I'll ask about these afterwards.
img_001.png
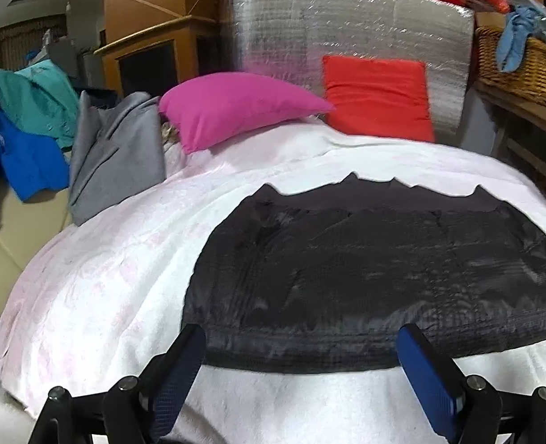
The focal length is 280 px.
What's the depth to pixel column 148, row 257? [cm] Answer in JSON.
{"estimate_cm": 39.6}
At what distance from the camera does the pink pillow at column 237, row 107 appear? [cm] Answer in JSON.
{"estimate_cm": 57.8}
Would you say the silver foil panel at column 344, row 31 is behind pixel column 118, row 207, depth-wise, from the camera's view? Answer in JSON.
{"estimate": true}
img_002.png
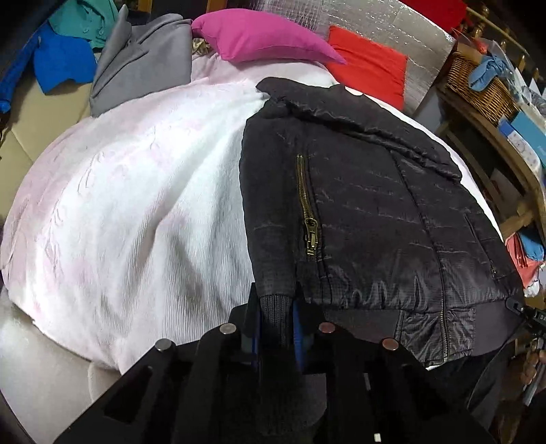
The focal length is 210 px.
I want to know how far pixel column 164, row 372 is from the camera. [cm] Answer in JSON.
{"estimate_cm": 5.1}
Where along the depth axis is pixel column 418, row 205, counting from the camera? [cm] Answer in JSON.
{"estimate_cm": 24.9}
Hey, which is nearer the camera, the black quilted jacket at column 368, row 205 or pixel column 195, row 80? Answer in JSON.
{"estimate": "black quilted jacket at column 368, row 205"}
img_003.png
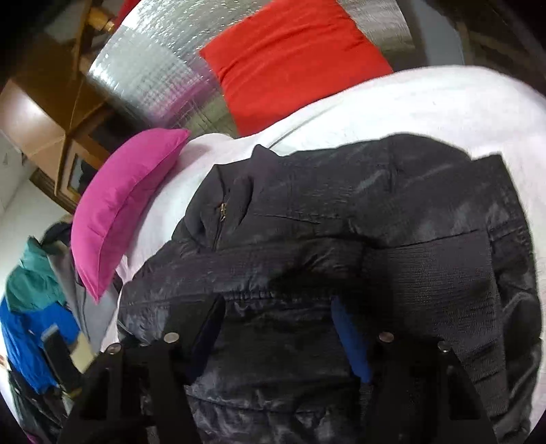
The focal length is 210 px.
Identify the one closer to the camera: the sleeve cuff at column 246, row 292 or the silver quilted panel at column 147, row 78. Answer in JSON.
{"estimate": "sleeve cuff"}
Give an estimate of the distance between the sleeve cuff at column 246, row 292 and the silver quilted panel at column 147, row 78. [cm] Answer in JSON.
{"estimate_cm": 77.6}
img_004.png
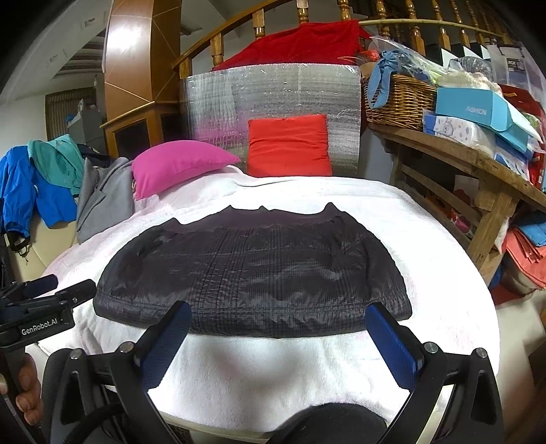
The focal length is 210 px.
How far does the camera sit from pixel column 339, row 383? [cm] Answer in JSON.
{"estimate_cm": 19.9}
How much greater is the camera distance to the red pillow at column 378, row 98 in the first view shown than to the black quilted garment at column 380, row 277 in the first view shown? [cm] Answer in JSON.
{"estimate_cm": 60.4}
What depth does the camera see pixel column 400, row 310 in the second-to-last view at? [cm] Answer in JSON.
{"estimate_cm": 9.3}
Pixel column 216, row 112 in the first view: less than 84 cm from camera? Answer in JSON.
{"estimate": true}
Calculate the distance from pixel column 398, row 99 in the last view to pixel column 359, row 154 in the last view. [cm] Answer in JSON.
{"estimate_cm": 50.3}
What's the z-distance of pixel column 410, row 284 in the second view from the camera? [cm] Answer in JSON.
{"estimate_cm": 17.4}
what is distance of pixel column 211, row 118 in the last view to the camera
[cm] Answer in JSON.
{"estimate_cm": 100.4}
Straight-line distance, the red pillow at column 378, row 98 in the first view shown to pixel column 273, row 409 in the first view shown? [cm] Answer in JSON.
{"estimate_cm": 94.9}
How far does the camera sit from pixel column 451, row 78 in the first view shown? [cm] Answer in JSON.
{"estimate_cm": 82.6}
